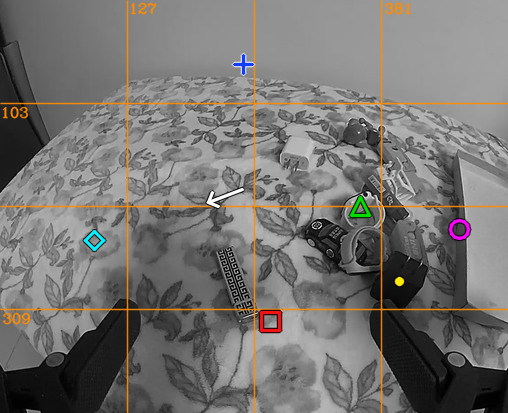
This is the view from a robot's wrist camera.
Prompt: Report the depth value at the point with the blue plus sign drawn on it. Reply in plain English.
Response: I'd say 25.6 inches.

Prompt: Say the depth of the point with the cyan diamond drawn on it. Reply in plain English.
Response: Around 12.6 inches.

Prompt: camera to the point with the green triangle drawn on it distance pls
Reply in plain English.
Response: I'd say 12.2 inches.

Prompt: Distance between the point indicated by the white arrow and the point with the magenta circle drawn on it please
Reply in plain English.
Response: About 13.1 inches.

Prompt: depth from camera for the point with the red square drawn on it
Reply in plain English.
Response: Maybe 9.5 inches.

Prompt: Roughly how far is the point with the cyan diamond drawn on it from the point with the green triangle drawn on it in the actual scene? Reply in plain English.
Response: It's about 13.7 inches.

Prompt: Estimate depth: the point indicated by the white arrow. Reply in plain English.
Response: About 13.9 inches.

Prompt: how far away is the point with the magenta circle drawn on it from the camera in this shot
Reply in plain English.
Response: It's 10.9 inches away.

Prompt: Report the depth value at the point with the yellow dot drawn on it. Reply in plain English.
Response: 8.4 inches from the camera.

